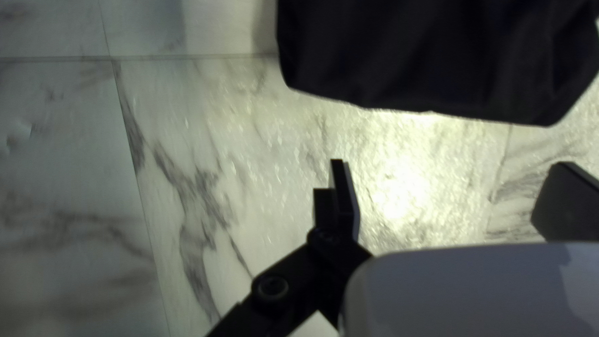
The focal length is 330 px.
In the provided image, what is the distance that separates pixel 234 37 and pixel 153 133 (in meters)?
0.087

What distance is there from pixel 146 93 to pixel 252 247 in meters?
0.145

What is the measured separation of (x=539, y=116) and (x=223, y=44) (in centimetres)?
24.2

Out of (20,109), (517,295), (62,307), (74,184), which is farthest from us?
(62,307)

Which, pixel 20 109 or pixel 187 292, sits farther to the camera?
pixel 187 292

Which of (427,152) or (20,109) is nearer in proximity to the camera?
(20,109)

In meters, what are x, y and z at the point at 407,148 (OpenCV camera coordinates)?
(0.088, -0.024, 0.283)

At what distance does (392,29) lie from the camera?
0.221m

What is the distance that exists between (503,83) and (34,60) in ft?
1.001

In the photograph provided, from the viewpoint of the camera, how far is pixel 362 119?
26.6 cm

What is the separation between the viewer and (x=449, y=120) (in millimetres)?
281

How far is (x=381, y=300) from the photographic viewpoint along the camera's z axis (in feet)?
0.235

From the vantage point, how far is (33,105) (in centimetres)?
21.9

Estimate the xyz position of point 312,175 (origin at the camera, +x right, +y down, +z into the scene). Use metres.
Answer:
(0.009, -0.002, 0.276)

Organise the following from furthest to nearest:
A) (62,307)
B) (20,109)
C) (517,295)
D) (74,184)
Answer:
(62,307)
(74,184)
(20,109)
(517,295)

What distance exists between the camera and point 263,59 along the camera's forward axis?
0.236 metres

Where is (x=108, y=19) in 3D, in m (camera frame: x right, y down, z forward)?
(-0.119, -0.098, 0.211)

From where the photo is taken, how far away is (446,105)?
9.48 inches

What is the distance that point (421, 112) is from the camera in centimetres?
24.7

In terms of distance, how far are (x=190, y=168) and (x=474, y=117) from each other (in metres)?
0.214

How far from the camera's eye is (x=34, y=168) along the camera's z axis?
0.232m

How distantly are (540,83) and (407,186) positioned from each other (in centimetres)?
12.1

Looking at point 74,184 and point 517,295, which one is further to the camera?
point 74,184
